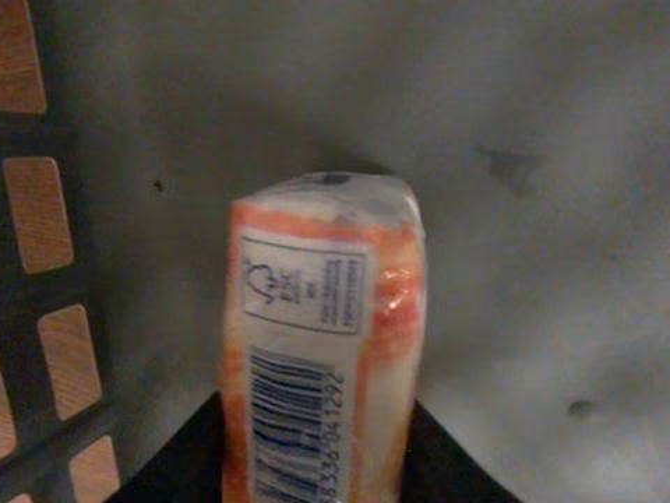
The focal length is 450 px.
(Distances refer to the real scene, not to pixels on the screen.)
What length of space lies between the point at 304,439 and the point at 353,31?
81mm

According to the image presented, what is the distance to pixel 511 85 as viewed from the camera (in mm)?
91

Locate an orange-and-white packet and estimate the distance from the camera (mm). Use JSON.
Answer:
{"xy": [320, 322], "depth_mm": 69}

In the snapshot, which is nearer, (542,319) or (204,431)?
(204,431)

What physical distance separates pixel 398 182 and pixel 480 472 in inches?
2.26

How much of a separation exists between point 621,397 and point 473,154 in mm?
61

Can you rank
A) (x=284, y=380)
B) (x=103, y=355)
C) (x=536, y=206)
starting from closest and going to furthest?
(x=284, y=380) → (x=536, y=206) → (x=103, y=355)

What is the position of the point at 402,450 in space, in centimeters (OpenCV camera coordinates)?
(1.1, 3.4, 7.8)

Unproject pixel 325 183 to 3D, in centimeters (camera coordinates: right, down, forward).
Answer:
(-0.2, -1.3, 8.5)

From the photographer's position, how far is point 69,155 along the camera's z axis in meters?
0.109

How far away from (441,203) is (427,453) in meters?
0.051

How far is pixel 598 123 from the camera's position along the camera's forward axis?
88 mm

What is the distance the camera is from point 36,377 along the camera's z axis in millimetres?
99

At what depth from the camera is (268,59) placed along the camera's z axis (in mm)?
102

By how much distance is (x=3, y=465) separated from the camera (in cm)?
9.1

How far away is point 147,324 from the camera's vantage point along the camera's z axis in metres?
0.121

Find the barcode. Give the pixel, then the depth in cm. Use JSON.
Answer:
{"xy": [285, 419], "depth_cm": 7.3}

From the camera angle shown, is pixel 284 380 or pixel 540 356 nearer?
pixel 284 380

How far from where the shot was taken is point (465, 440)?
11.2 cm
